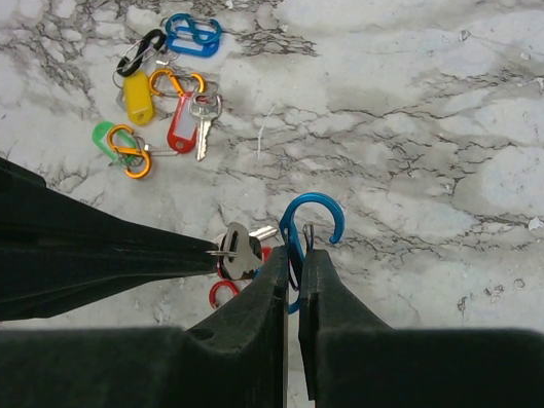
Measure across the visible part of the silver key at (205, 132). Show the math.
Physical size ≈ 4.6 cm
Opposite edges: (205, 96), (205, 154)
Apparent size = 154 - 96 = 58 px
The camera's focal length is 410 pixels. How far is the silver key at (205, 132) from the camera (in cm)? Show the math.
Distance = focal length * physical size / apparent size = 410 * 4.6 / 58 = 32.5 cm
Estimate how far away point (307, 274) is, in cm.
11.2
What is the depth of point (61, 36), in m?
0.37
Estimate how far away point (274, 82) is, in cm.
30.4
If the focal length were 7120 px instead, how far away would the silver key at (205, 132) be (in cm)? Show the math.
Distance = focal length * physical size / apparent size = 7120 * 4.6 / 58 = 564.7 cm
